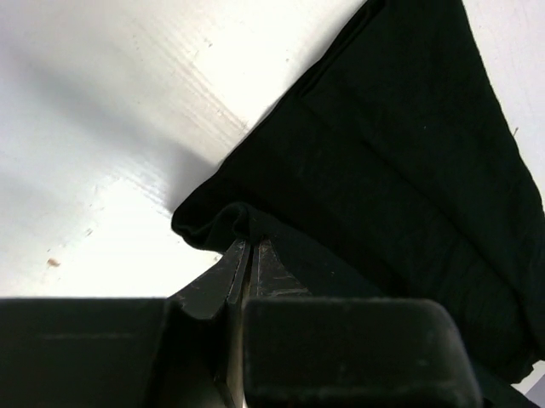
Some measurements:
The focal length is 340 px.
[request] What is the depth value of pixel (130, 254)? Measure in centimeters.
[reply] 22.7
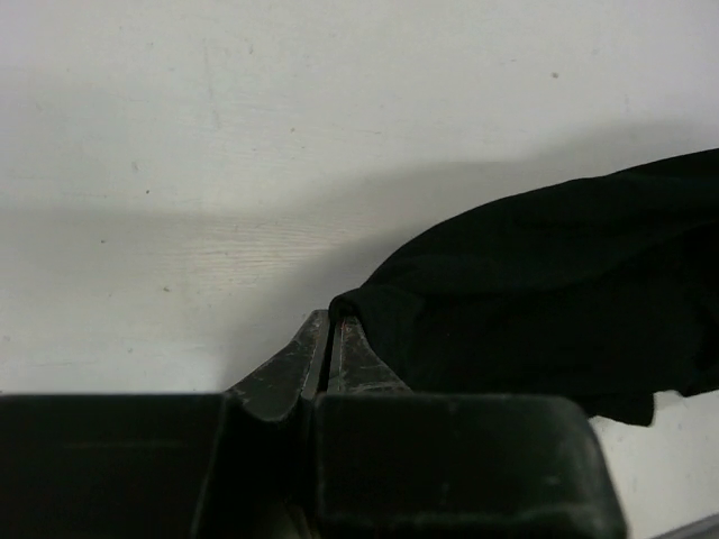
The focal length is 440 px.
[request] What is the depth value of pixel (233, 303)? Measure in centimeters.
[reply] 30.3
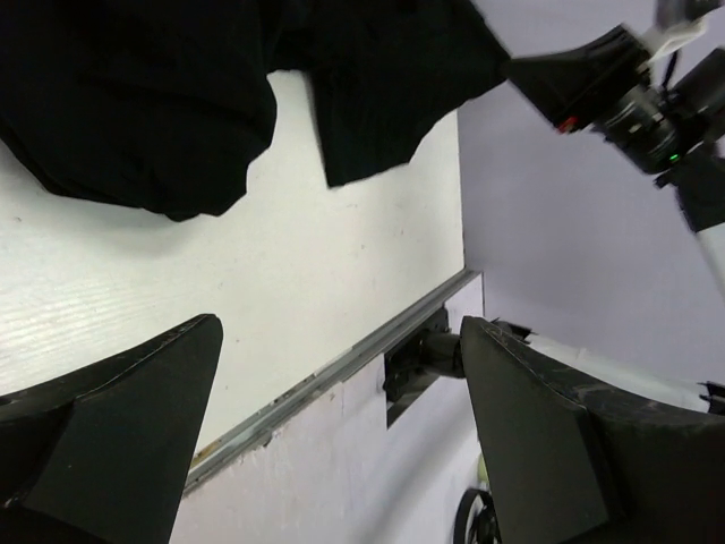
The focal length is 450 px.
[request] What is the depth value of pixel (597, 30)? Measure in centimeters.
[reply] 67.2
